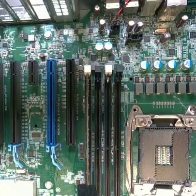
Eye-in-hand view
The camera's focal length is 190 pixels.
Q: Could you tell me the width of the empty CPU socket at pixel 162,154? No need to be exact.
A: Approximately 2 in
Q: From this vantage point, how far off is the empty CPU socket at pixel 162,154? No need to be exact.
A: Approximately 8 in
